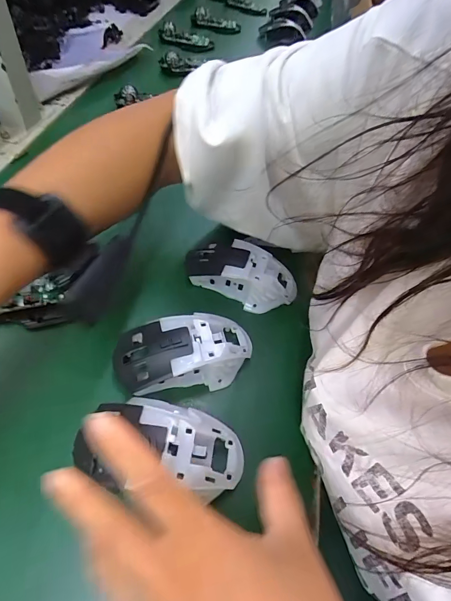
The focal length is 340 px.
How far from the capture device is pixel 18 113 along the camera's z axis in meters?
0.43

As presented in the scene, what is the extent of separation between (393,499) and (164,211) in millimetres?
315

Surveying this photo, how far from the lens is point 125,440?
0.525ft

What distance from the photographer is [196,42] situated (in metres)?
0.73

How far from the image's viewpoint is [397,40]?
0.18m

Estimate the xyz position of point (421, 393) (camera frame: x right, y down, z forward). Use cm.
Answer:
(9.1, 4.3, 15.6)

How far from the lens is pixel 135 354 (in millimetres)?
268

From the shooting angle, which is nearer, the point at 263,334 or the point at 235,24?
the point at 263,334

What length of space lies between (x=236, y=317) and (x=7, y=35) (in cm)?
41.0

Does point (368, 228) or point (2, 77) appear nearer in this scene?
point (368, 228)

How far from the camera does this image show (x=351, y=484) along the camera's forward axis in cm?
19.5

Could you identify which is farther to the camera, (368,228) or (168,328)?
(168,328)

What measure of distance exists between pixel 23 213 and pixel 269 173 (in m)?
0.16

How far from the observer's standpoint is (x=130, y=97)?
20.68 inches

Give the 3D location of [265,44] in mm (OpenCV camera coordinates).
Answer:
(95, -608, 802)

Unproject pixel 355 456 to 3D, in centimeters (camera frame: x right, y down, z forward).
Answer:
(7.5, 9.0, 19.4)

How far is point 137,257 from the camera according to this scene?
1.135 ft

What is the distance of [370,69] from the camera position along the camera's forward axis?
7.61 inches

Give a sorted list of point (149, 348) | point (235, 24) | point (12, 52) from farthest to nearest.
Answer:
1. point (235, 24)
2. point (12, 52)
3. point (149, 348)

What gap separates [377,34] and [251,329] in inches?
9.34

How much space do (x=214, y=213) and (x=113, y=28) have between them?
632mm

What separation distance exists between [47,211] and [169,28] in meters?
0.74

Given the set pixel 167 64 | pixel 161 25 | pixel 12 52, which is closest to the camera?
pixel 12 52
